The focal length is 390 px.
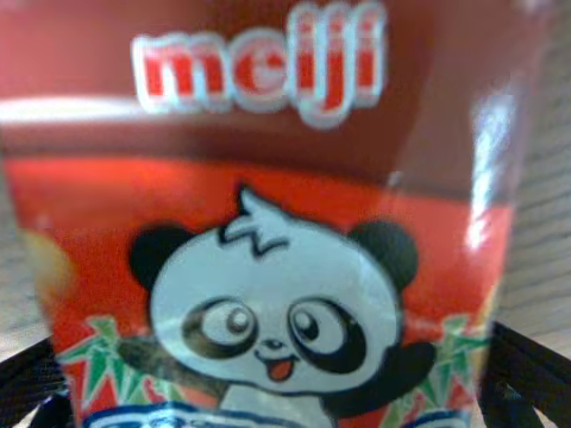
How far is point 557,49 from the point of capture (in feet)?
0.27

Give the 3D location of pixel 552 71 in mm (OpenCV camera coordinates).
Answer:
(58, -31, 83)

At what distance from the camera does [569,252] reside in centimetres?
9.6

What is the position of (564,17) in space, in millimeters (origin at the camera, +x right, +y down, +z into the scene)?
(58, -41, 80)

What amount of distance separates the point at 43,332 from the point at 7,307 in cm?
1.0

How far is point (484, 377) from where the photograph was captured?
9.0 cm

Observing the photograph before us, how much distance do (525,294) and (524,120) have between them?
1.74 inches

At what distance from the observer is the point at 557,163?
0.293 feet

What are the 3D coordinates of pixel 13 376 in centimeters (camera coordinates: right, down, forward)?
(-4.9, 2.9, 6.8)

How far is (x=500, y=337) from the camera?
83 mm

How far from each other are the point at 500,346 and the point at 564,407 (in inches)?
0.71

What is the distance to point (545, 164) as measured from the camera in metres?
0.09

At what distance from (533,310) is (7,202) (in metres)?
0.13

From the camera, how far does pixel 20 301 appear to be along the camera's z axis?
0.300 ft

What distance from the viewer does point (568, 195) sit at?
0.301ft

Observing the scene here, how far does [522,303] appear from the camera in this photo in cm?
10.0
